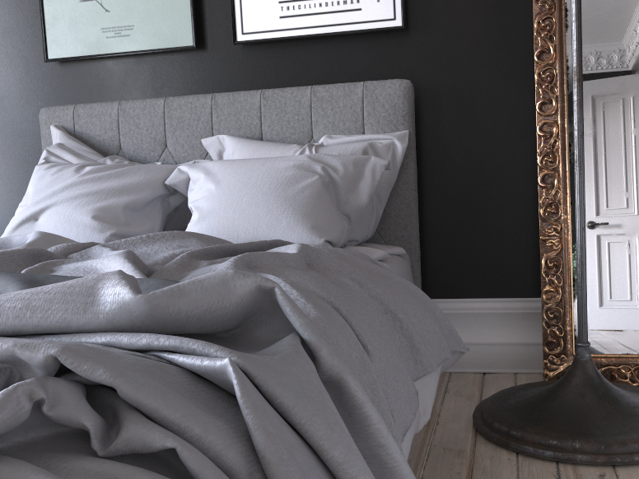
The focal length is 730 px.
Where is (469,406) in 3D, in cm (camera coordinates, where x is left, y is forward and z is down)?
(-58, 277, 64)

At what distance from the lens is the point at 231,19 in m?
3.33

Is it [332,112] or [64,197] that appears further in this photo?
[332,112]

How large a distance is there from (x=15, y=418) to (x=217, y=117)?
8.46 feet

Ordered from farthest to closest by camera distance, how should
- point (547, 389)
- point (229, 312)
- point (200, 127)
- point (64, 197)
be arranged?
1. point (200, 127)
2. point (64, 197)
3. point (547, 389)
4. point (229, 312)

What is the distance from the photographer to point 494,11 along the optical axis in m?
3.09

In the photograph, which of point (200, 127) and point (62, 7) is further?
point (62, 7)

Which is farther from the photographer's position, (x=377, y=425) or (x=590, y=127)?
(x=590, y=127)

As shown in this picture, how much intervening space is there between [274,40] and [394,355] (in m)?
1.94

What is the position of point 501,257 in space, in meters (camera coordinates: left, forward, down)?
(-0.80, 3.18, 0.08)

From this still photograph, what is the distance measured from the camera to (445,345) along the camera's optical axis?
218 centimetres

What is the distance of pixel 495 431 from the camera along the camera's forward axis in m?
2.41

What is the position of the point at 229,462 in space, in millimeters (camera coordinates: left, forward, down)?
(109, 888, 269)

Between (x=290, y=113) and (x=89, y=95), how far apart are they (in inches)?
43.0

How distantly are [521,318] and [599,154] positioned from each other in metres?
0.78

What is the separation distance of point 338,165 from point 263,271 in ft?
3.27

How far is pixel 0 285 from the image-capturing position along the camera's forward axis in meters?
1.44

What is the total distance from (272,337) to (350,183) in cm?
166

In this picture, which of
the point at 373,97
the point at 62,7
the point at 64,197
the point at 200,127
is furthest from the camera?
the point at 62,7

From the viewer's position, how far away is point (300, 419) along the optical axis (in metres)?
0.97

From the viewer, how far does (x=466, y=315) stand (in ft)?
10.6

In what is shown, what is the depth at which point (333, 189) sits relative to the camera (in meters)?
2.76

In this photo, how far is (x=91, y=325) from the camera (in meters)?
1.07
